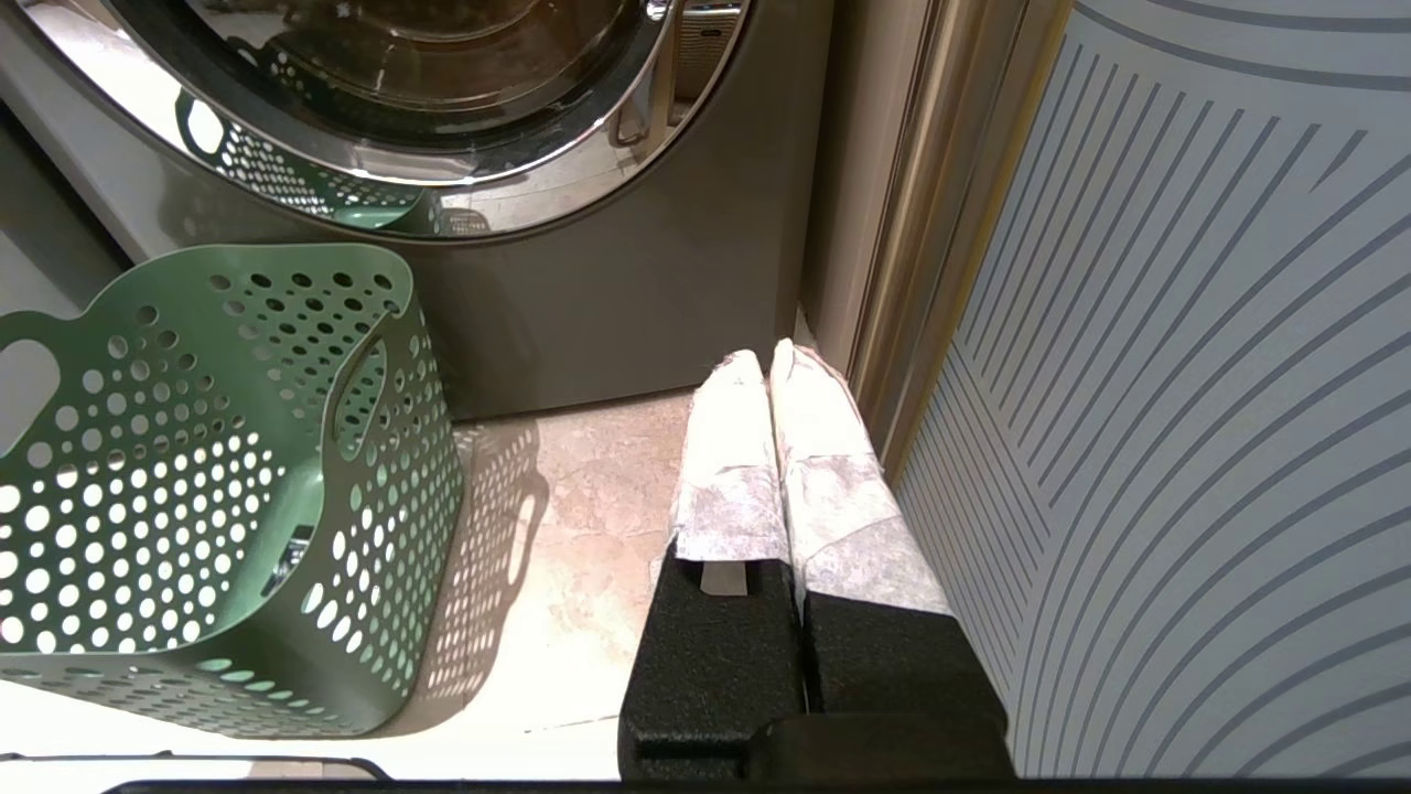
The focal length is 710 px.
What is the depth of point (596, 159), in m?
0.634
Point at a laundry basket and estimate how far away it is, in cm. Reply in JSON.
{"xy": [233, 481], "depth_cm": 75.0}
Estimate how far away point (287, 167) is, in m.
0.594
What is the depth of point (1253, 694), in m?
0.229
